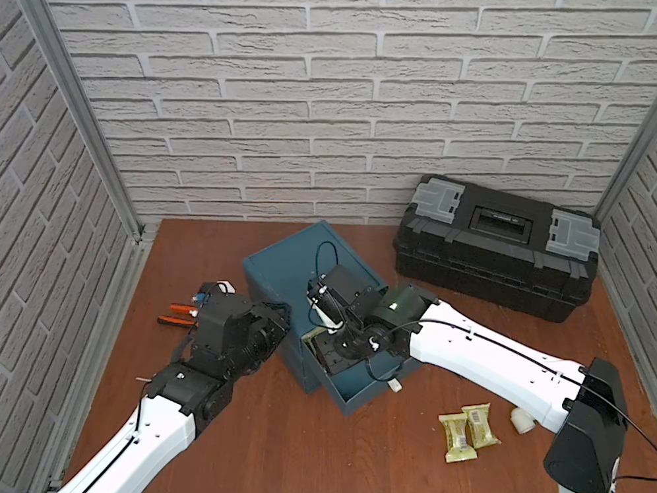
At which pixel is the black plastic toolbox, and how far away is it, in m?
(504, 247), 0.970 m
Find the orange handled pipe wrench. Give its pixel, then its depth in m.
(189, 312), 0.589 m
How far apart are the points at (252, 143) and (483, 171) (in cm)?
54.7
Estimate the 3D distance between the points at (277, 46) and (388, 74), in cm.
22.2
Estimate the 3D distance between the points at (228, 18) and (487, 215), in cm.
63.7
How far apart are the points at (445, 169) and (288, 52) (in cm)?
44.5
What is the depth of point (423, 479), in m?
0.850
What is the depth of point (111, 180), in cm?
112.3
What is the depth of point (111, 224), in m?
1.164
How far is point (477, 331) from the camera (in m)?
0.538
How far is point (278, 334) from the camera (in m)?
0.704
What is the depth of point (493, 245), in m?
0.979
